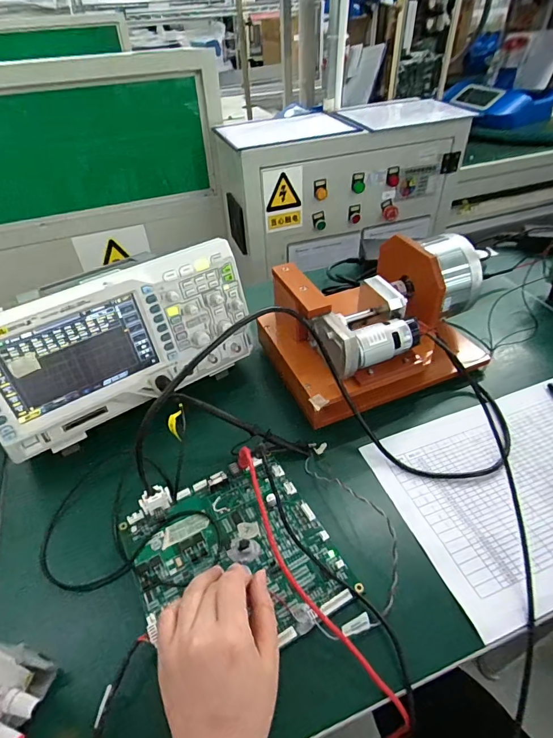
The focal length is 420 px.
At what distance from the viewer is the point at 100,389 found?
1.565ft

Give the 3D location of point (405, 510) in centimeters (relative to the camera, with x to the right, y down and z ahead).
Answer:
(13.3, 14.6, 43.1)

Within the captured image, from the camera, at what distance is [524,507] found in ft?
1.374

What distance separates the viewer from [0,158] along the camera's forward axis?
1.664 metres

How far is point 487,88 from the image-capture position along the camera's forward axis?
82.18 inches

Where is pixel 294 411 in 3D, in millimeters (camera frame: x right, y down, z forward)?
(25, 58, 570)

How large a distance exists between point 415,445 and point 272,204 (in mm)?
792

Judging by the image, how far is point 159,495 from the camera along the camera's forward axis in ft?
1.388

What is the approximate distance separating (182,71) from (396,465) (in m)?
1.126

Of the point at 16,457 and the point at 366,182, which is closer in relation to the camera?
the point at 16,457

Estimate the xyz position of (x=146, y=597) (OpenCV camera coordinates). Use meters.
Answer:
(-0.118, 0.206, 0.377)

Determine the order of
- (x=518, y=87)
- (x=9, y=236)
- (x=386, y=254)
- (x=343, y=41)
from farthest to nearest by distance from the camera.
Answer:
1. (x=518, y=87)
2. (x=9, y=236)
3. (x=343, y=41)
4. (x=386, y=254)

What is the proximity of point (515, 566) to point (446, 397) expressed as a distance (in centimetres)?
21.8

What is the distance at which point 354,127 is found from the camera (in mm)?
1045

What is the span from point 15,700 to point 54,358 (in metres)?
0.289

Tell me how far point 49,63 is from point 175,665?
1.320 m

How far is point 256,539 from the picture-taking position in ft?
1.359

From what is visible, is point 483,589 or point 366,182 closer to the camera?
point 483,589

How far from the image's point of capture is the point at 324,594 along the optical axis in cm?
37.4

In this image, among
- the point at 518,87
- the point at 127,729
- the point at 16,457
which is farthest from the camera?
the point at 518,87

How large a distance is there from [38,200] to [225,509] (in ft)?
6.299

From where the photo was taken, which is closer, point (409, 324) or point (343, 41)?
point (409, 324)

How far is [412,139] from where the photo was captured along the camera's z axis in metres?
1.063
